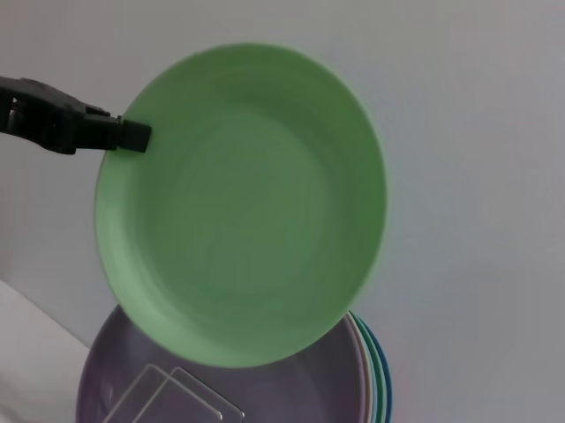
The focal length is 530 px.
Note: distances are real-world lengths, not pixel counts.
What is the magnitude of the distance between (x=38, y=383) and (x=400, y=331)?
0.459m

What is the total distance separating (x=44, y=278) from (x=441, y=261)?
52.7 centimetres

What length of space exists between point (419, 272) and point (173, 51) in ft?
1.416

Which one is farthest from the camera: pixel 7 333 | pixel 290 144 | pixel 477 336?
pixel 7 333

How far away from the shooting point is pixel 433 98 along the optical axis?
0.605 meters

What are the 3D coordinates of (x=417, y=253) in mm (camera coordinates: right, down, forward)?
(135, 43, 564)

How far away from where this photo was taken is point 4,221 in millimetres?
773

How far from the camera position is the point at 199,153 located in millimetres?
408

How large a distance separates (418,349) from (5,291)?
566mm

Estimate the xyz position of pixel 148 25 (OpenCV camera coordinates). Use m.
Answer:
(-0.190, -0.255, 0.734)

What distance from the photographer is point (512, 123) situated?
571mm

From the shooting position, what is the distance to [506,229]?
0.545 m

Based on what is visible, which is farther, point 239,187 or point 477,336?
point 477,336

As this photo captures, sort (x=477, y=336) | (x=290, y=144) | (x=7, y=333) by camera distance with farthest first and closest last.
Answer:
(x=7, y=333)
(x=477, y=336)
(x=290, y=144)

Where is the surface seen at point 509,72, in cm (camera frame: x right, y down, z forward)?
(24.0, -15.3, 58.6)

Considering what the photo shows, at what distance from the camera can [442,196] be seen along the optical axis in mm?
572

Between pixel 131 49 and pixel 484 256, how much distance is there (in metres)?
0.526

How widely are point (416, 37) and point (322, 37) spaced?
0.114 meters

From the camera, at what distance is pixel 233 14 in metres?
0.703

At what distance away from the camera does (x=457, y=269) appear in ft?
1.798

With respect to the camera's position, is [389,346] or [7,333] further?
[7,333]

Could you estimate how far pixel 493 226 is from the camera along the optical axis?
0.549 meters
